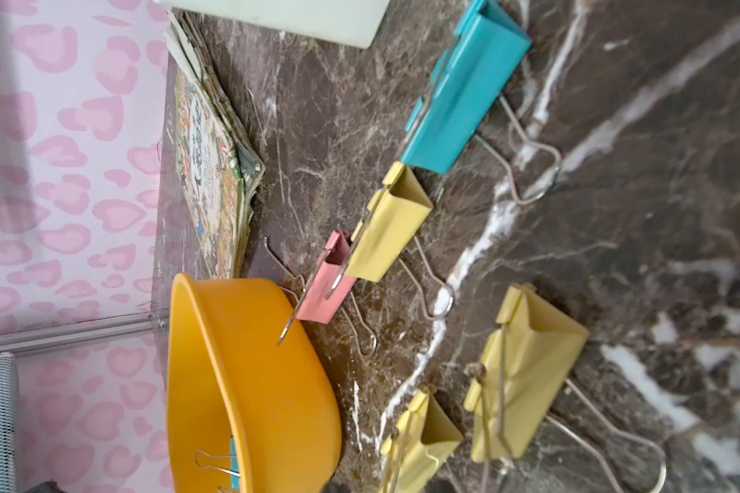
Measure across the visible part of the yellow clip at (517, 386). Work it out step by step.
Actual size ≈ 5.2 cm
Edge pixels: (489, 458), (551, 305)
Apparent size = √((551 - 489)² + (458 - 305)²) = 165 px
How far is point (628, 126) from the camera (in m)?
0.112
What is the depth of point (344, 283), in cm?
21.9
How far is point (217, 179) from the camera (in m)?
0.382
